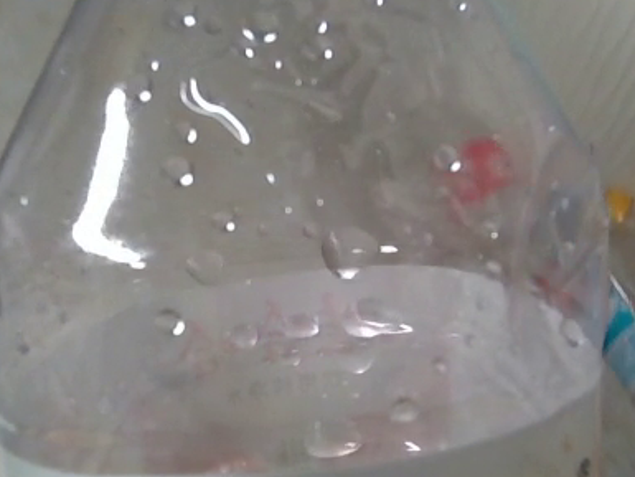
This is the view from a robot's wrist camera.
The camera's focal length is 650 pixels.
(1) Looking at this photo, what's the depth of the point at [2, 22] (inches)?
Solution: 21.5 inches
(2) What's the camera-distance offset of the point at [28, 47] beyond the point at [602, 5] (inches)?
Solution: 7.0 inches
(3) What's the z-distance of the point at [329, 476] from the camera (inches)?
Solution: 1.2 inches
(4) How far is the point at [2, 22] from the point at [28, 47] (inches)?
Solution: 1.6 inches
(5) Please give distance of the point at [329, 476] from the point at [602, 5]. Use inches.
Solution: 15.0 inches
